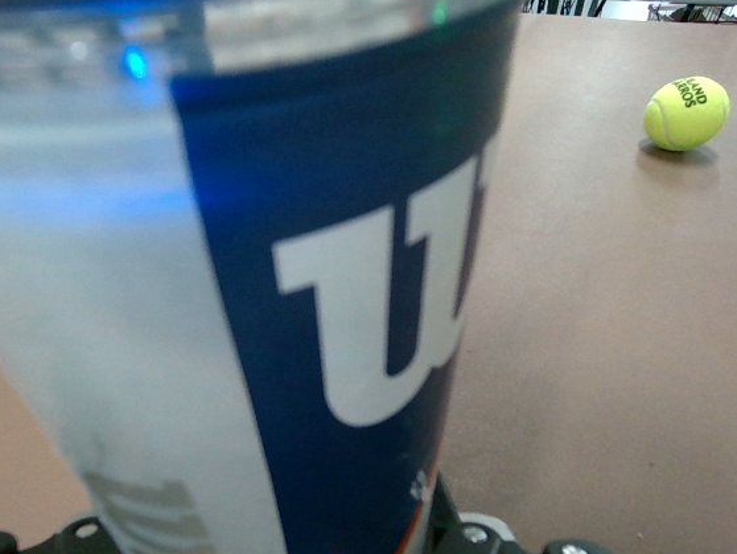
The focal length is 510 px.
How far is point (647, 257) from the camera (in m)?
0.368
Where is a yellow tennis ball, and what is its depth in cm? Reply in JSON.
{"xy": [686, 114], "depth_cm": 46.0}
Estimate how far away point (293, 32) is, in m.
0.070
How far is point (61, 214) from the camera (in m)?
0.063
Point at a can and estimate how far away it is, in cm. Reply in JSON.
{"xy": [300, 249], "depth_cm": 6.9}
